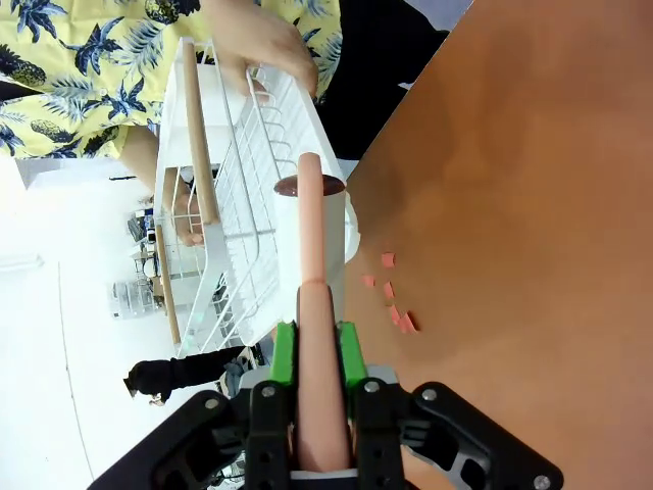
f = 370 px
Q1. Is the spot at pixel (439, 266) or is the spot at pixel (519, 200) the farther one from the camera?
A1. Probably the spot at pixel (439, 266).

Q2. What's the z-distance of the spot at pixel (259, 434) from the camera in centimetres? Round it.
A2. Its depth is about 9 centimetres.

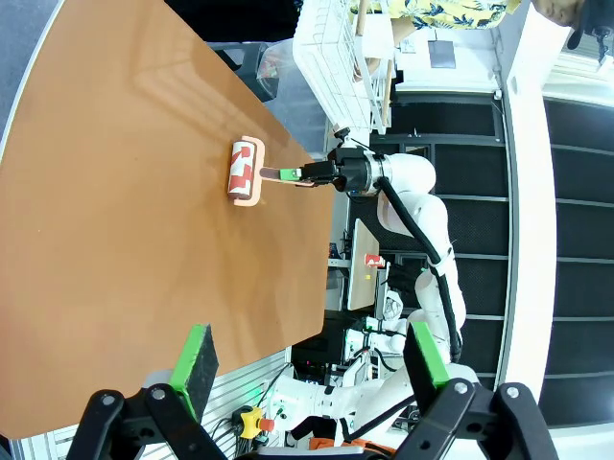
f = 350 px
Q3. Is the spot at pixel (543, 393) or is the spot at pixel (255, 226) the farther one from the camera?
A3. Probably the spot at pixel (543, 393).

Q4. What's the z-distance of the spot at pixel (552, 277) from the camera in centimetres? Round it.
A4. Its depth is about 256 centimetres.

